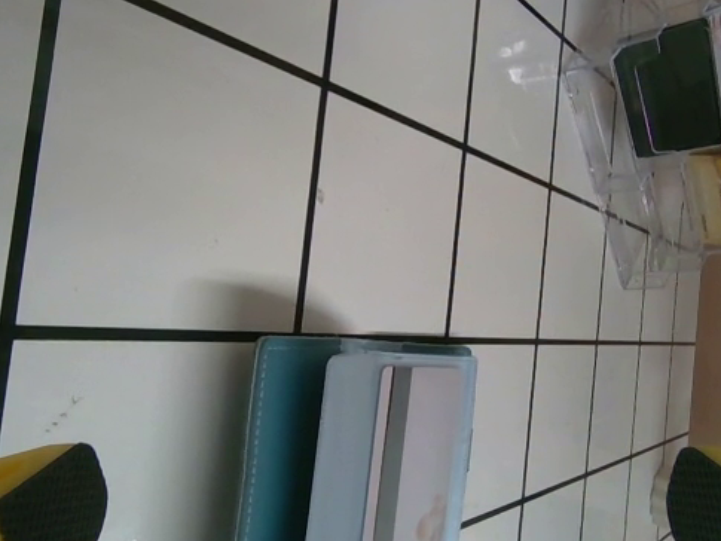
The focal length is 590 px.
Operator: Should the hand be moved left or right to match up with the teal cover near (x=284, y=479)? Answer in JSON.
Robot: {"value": "left"}
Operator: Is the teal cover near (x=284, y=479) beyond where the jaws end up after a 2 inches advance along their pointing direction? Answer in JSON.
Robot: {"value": true}
